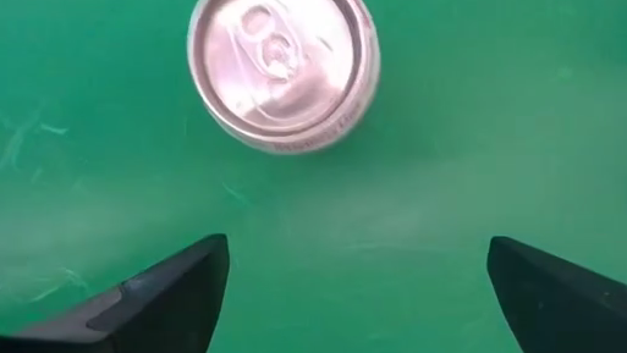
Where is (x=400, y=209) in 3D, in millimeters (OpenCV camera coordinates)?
(56, 21, 252)

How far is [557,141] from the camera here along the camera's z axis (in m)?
0.24

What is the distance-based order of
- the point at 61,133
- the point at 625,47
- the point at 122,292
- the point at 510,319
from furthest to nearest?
the point at 61,133 → the point at 625,47 → the point at 510,319 → the point at 122,292

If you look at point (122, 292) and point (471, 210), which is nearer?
point (122, 292)

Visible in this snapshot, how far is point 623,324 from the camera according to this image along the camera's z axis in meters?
0.06

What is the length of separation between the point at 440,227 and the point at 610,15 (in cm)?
15.9

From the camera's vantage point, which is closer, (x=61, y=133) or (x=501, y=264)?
(x=501, y=264)

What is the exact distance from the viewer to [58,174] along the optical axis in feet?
0.87

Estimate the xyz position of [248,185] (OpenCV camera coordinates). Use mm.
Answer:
(-42, 6, 257)

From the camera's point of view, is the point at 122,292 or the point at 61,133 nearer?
the point at 122,292

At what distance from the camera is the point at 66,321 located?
61 mm

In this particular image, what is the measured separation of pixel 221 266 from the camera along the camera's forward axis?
0.333 ft

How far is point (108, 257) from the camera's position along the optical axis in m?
0.27

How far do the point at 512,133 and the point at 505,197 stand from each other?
4.0cm

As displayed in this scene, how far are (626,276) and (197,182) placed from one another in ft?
0.94

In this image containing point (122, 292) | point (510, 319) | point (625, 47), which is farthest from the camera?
point (625, 47)

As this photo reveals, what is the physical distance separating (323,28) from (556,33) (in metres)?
0.18

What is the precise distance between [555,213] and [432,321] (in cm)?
10.7

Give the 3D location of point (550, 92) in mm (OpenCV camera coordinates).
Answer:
(144, -51, 235)

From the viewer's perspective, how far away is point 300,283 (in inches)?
10.42

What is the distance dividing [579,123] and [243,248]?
8.89 inches

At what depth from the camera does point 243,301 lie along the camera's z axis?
0.27 metres

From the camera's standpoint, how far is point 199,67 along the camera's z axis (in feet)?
0.41
